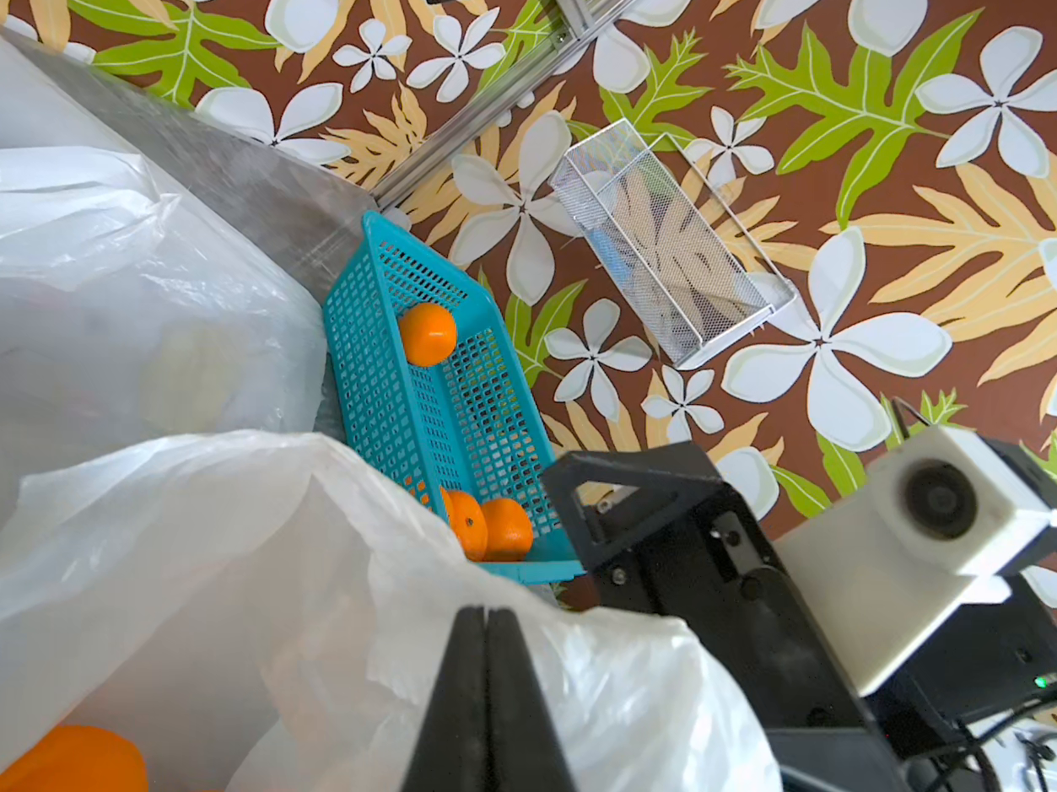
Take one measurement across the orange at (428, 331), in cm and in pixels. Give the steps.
Real span ≈ 7.0 cm
Edges: (423, 303), (435, 364)
Span in the image = sqrt((435 - 423)^2 + (364 - 303)^2) = 62 px
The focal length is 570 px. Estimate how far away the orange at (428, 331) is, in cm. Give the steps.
Distance from the camera = focal length * real span / span in the image = 570 * 7.0 / 62 = 64.4 cm
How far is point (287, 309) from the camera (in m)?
0.524
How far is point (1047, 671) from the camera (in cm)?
20.1
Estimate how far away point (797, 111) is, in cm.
68.8
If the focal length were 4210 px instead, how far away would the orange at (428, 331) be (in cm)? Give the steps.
Distance from the camera = focal length * real span / span in the image = 4210 * 7.0 / 62 = 475.3 cm
